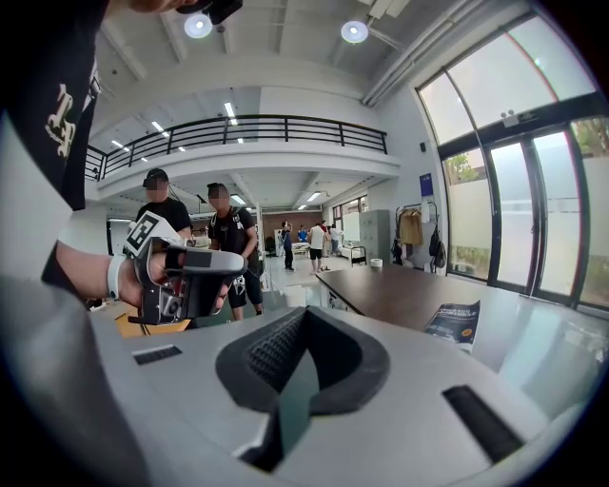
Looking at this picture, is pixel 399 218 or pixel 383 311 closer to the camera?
pixel 383 311

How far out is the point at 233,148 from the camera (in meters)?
2.186

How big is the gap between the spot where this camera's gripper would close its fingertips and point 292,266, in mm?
5028

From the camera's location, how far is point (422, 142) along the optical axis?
7.323ft

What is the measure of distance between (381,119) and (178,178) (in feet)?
17.365

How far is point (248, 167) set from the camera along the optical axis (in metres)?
2.388

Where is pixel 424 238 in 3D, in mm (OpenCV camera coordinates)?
(2504, 15, 2550)

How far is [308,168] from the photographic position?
8.935ft

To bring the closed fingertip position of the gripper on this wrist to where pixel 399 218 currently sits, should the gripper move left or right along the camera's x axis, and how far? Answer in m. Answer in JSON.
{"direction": "right", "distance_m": 2.020}

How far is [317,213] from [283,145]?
403.4 centimetres

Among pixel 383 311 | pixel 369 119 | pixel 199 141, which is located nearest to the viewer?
pixel 383 311

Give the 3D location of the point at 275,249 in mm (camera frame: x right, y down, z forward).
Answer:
(-1344, 516, 6039)

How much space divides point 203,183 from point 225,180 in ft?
2.253

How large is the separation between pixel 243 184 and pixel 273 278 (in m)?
2.780

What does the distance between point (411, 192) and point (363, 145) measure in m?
1.643

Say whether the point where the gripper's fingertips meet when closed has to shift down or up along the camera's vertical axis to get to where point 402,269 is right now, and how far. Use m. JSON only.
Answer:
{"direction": "down", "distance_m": 0.227}

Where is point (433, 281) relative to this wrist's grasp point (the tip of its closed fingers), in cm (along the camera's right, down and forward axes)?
(87.0, 24.4, 66.4)

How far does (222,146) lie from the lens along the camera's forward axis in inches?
84.01

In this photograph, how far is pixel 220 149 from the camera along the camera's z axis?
2129 mm

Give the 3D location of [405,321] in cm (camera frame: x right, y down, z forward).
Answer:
(40.7, 34.4, 47.4)

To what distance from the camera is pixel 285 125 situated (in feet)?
8.565

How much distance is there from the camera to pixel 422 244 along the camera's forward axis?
261.3 centimetres

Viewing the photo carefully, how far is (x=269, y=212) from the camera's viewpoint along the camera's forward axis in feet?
18.777

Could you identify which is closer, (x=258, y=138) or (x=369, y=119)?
(x=258, y=138)

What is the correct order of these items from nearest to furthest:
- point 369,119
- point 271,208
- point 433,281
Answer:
point 433,281 < point 369,119 < point 271,208

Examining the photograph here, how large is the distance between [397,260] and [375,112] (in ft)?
13.831

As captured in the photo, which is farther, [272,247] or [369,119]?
[272,247]
